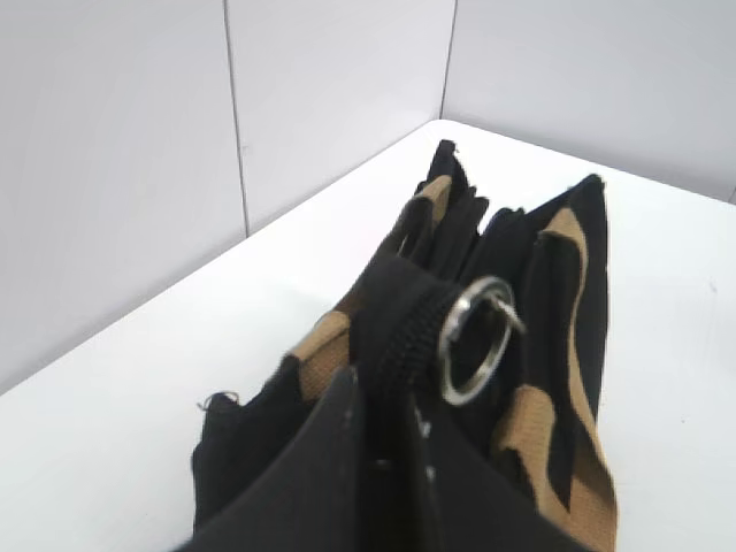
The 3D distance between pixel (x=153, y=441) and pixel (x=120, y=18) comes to 27.2 cm.
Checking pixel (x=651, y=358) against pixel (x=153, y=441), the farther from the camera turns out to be pixel (x=651, y=358).
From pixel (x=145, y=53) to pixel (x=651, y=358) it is 40.8 cm.
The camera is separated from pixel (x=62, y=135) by 37.9 cm.
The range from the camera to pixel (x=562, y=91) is 73.9 cm.
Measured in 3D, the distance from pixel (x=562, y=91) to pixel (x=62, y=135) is 59.6 cm.
